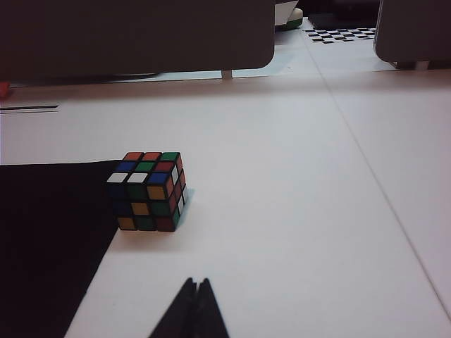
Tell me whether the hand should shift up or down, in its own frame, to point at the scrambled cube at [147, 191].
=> Down
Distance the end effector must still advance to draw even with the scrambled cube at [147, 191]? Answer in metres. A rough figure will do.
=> ~0.17 meters
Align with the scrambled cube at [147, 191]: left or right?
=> Left
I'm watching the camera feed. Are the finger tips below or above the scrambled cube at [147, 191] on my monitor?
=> Below
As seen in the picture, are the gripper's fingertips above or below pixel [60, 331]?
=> Above
